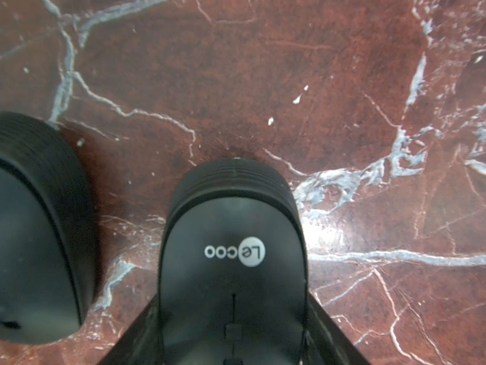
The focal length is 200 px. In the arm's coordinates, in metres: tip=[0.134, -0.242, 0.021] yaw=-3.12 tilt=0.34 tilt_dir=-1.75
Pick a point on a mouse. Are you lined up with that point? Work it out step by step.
Mouse: pixel (18, 223)
Spot straight below the gripper: (229, 280)
Error right in the image ~ -0.076 m
Error up in the image ~ 0.040 m
Image right, in the arm's axes = (cos(yaw), sin(yaw)) = (cos(-3.12), sin(-3.12)) = (-1.000, -0.022)
Image up, in the arm's axes = (-sin(yaw), cos(yaw)) = (0.022, -1.000)
Move = error right * image right + error up * image up = -0.076 * (-1.000, -0.022) + 0.040 * (0.022, -1.000) = (0.077, -0.038) m
Target = tip + move = (0.134, -0.242) + (0.077, -0.038) = (0.211, -0.280) m
Length of the move = sqrt(0.077**2 + (-0.038)**2) = 0.086 m
Lined up (within 0.02 m)? 0.086 >= 0.02, so no
